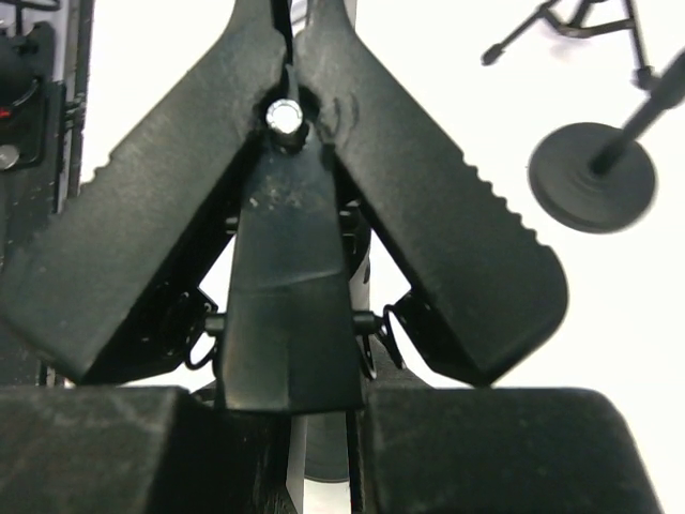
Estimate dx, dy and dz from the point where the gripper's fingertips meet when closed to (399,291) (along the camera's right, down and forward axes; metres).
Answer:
(0.052, 0.008, 0.209)

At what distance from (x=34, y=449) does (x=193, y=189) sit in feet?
0.126

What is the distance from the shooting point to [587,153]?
1.229 ft

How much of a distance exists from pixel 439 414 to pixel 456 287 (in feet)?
0.099

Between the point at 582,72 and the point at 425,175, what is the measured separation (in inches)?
18.33

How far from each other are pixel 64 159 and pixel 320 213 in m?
0.474

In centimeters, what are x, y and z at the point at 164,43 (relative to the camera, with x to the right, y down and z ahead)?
(-20.7, -24.7, 47.5)

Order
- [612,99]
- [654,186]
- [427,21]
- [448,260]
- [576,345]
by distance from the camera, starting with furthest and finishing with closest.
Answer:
[427,21] → [612,99] → [654,186] → [576,345] → [448,260]

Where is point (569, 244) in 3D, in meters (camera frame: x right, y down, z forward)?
(0.195, -0.013, 0.363)

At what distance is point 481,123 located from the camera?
0.412 m

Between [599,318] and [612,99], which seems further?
[612,99]

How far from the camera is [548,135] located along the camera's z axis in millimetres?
389

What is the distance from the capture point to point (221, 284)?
36.8 centimetres

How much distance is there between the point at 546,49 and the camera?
1.445 ft

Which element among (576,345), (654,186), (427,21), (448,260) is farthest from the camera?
(427,21)

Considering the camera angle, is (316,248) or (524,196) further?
(524,196)

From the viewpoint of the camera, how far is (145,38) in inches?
18.91

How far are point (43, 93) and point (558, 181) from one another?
53.6cm

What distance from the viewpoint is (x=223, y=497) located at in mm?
50

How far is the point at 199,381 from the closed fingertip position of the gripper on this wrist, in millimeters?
235

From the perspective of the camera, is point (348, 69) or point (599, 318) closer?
point (348, 69)

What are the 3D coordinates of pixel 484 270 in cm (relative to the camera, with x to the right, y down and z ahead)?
(2.0, 0.2, 6.1)

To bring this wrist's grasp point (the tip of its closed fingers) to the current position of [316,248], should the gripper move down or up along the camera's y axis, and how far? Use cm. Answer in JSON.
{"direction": "up", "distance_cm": 2.1}

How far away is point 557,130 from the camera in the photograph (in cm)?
38.9

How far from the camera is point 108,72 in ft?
1.524

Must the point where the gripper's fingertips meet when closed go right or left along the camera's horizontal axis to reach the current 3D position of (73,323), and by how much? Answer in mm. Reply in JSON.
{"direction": "left", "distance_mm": 30}

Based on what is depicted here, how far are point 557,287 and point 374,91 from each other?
42 millimetres
